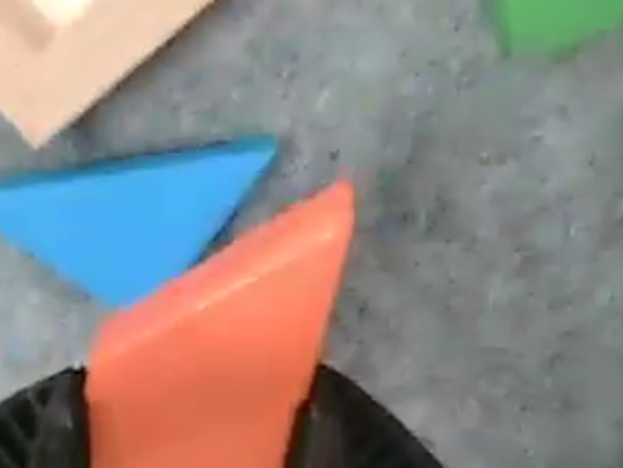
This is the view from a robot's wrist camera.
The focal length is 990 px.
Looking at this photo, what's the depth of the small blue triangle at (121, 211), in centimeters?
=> Around 14.6 cm.
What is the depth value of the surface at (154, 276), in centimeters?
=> It's 15.0 cm away.
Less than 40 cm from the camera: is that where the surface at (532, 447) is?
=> Yes
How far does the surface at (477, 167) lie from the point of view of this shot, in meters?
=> About 0.163 m.
